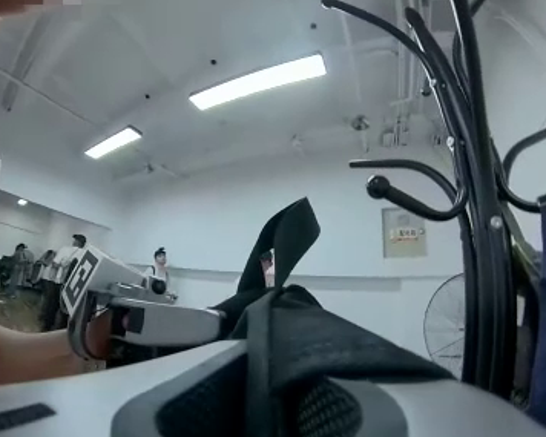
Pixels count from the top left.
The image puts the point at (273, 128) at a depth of 277 cm.
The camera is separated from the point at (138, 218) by 398 cm.
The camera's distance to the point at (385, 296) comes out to 222 cm.
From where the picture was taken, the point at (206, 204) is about 342 cm away.
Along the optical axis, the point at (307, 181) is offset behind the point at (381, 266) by 58 cm.
